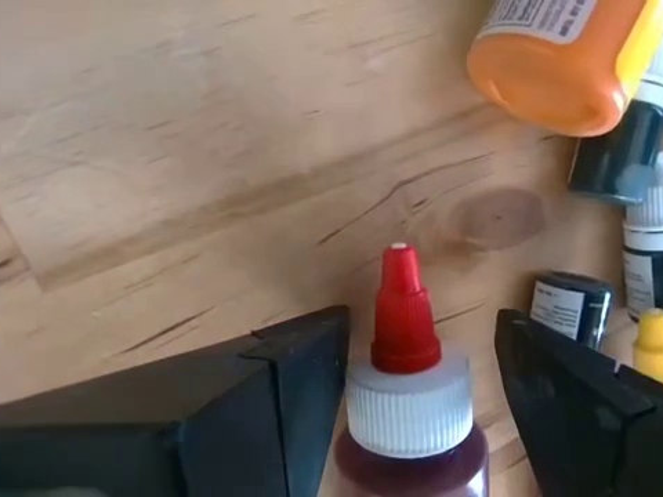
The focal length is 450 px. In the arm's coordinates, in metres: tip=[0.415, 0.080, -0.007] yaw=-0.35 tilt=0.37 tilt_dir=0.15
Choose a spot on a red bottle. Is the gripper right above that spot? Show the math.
Red bottle: pixel (405, 402)
Where the gripper would land: (428, 325)
Gap right in the image ≈ -0.015 m
Gap up in the image ≈ -0.005 m
Image right, in the arm's axes = (cos(yaw), sin(yaw)) = (cos(-0.35), sin(-0.35)) = (0.939, -0.343)
Image up, in the arm's axes = (-sin(yaw), cos(yaw)) = (0.343, 0.939)
Move = gap right × image right + gap up × image up = -0.015 × (0.939, -0.343) + (-0.005) × (0.343, 0.939) = (-0.016, 0.000) m
Target = tip + move = (0.415, 0.080) + (-0.016, 0.000) = (0.399, 0.080) m
Length of the move = √((-0.016)² + 0.000²) = 0.016 m
Lined up (within 0.02 m)? 0.016 < 0.02, so yes
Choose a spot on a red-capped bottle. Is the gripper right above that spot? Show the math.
Red-capped bottle: pixel (405, 373)
Where the gripper would land: (428, 325)
Gap right in the image ≈ -0.013 m
Gap up in the image ≈ -0.002 m
Image right, in the arm's axes = (cos(yaw), sin(yaw)) = (cos(-0.35), sin(-0.35)) = (0.939, -0.343)
Image up, in the arm's axes = (-sin(yaw), cos(yaw)) = (0.343, 0.939)
Move = gap right × image right + gap up × image up = -0.013 × (0.939, -0.343) + (-0.002) × (0.343, 0.939) = (-0.013, 0.003) m
Target = tip + move = (0.415, 0.080) + (-0.013, 0.003) = (0.402, 0.083) m
Length of the move = √((-0.013)² + 0.003²) = 0.013 m
Lined up (within 0.02 m)? 0.013 < 0.02, so yes
